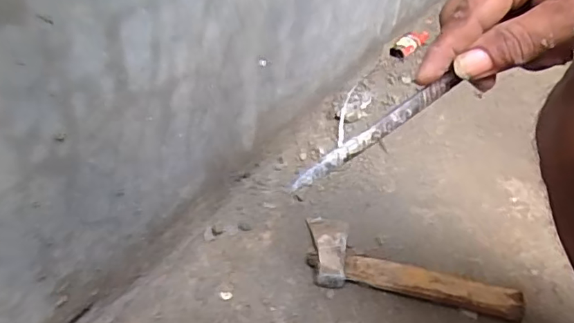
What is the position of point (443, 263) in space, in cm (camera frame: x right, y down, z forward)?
(20.8, 13.7, 69.6)

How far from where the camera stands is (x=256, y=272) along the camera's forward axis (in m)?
0.644

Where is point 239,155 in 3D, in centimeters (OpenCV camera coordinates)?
(-6.3, -0.8, 67.4)

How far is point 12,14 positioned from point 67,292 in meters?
0.289

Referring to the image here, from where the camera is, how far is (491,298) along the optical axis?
64.7 cm

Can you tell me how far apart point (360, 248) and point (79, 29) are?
471 millimetres

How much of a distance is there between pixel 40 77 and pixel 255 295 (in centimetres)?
38.2

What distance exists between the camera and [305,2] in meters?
0.633

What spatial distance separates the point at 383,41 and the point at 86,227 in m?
0.709

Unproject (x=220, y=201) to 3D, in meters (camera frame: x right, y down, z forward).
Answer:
(-0.091, 0.054, 0.684)

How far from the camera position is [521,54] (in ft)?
0.901

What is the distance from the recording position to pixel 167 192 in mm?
554

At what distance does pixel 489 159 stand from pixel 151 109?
60.1 centimetres

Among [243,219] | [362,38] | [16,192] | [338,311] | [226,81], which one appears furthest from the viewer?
[362,38]

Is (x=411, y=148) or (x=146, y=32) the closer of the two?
(x=146, y=32)

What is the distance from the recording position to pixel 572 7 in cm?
25.9

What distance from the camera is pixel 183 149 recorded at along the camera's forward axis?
21.23 inches

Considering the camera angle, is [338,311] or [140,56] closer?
[140,56]

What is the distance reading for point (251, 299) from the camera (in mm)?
617

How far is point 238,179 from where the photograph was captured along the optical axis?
0.707 m

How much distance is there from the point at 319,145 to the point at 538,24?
0.564 meters

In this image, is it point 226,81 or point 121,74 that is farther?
point 226,81

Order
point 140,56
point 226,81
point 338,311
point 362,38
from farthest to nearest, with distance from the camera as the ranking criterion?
point 362,38, point 338,311, point 226,81, point 140,56
